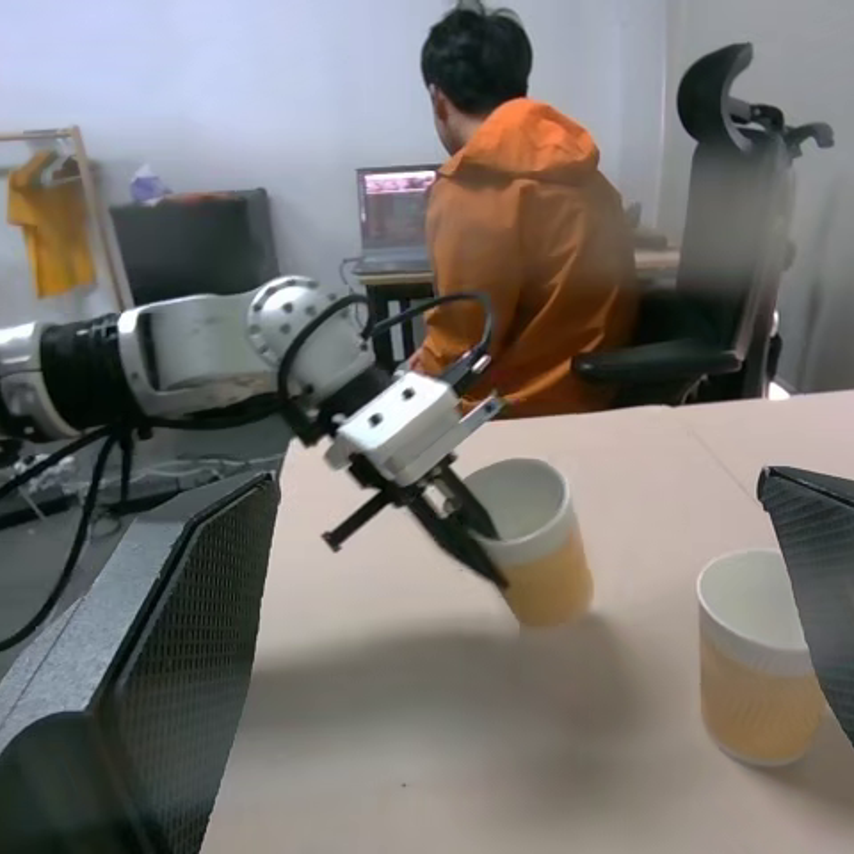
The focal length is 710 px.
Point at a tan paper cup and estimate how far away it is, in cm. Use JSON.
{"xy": [760, 698], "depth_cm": 32.6}
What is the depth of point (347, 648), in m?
0.421
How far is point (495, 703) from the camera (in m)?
0.382
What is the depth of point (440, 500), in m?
0.415
